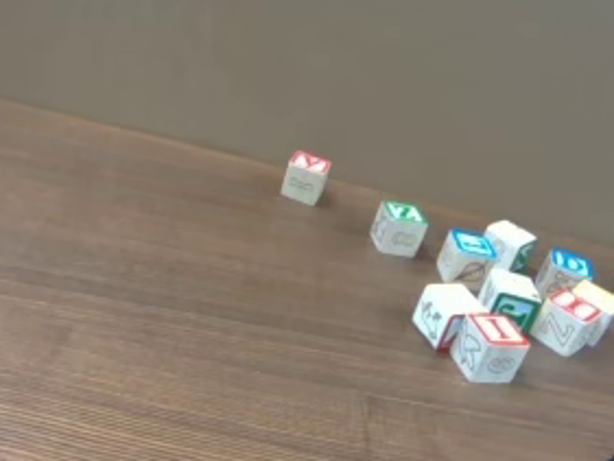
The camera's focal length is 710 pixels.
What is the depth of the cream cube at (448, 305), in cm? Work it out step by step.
Actual size: about 3.9 cm
Edge pixels: (422, 331), (466, 289)
Apparent size = sqrt((466 - 422)^2 + (331 - 289)^2) = 61 px
Depth = focal length * actual size / apparent size = 710 * 3.9 / 61 = 45.4 cm
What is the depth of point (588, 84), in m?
0.588
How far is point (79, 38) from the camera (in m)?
0.586
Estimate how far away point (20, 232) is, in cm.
44.7
